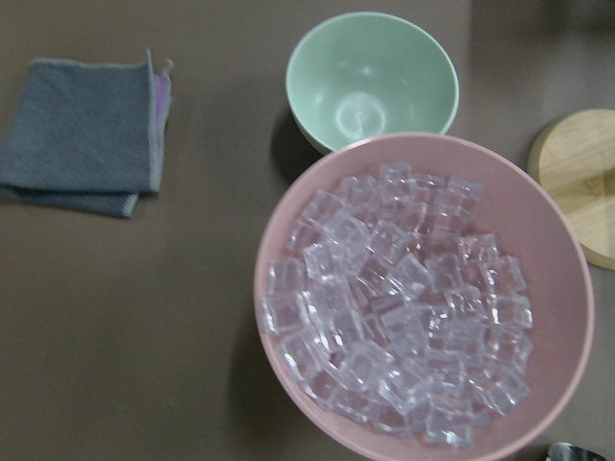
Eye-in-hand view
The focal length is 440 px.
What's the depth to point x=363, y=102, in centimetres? That's 39.9 cm.
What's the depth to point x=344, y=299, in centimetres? That's 30.6 cm.
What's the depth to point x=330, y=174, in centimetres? That's 29.6 cm.
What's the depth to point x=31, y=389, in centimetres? That's 31.8 cm.
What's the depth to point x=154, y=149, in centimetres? That's 36.5 cm.
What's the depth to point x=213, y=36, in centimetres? That's 41.7 cm.
